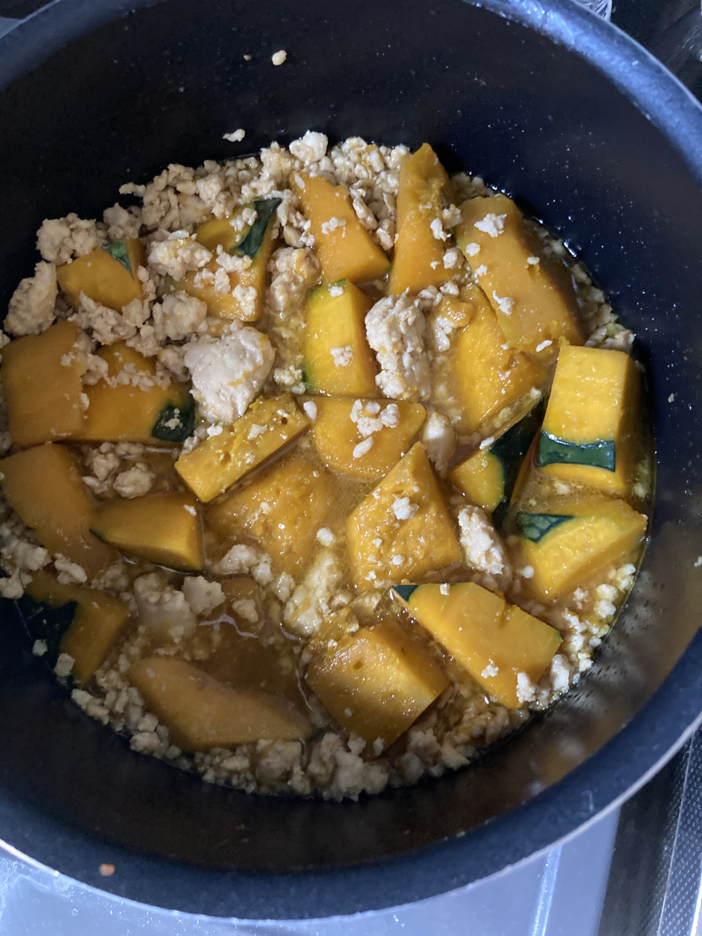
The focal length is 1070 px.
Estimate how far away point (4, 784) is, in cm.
24.2
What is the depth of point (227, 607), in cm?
30.2
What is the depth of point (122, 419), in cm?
30.7
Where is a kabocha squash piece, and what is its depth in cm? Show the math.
Location: (211, 706)
Endpoints: (131, 680), (307, 736)
Apparent span = sqrt((307 - 131)^2 + (736 - 680)^2) = 185 px
Physical span ≈ 5.0 cm
Depth = focal length * physical span / apparent span = 1070 * 5.0 / 185 = 28.9 cm
